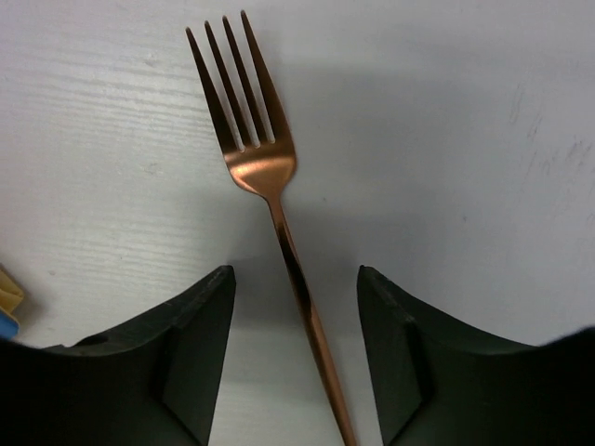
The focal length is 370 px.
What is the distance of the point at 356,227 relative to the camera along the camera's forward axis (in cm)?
15.0

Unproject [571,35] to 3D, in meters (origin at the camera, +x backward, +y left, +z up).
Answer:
(-0.137, -0.105, 0.070)

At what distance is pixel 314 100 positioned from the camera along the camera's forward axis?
13.7 centimetres

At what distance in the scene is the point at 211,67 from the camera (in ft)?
0.43

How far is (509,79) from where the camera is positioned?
14.0cm

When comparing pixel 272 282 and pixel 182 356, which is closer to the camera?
pixel 182 356

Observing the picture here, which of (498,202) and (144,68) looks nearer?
(144,68)

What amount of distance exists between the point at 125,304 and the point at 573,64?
20.2 cm

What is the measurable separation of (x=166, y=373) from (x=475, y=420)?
5.8 centimetres

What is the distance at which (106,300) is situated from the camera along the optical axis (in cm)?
15.1

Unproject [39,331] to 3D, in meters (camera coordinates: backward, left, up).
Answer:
(-0.153, 0.107, -0.046)

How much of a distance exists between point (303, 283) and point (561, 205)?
0.11 meters

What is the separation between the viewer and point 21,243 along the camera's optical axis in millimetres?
143

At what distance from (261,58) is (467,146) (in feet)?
0.28

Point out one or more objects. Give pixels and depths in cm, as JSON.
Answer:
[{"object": "copper fork", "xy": [259, 167], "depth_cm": 13.7}]

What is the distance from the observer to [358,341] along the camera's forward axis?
0.16 meters

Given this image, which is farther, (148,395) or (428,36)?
(428,36)

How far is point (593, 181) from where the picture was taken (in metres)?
0.15
